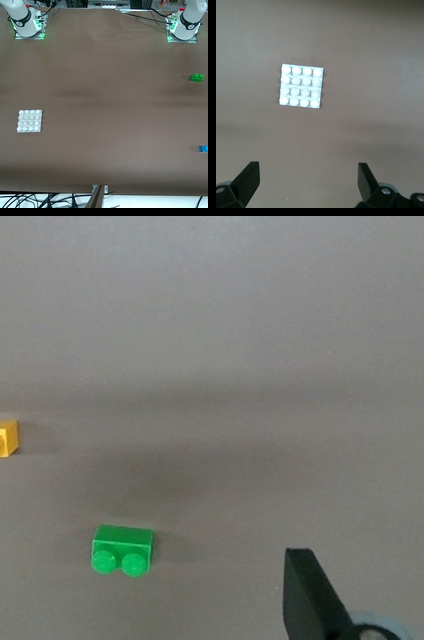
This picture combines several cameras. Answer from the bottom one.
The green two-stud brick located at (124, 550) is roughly 6.3 cm across.
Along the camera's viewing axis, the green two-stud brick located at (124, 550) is 56.8 cm out.
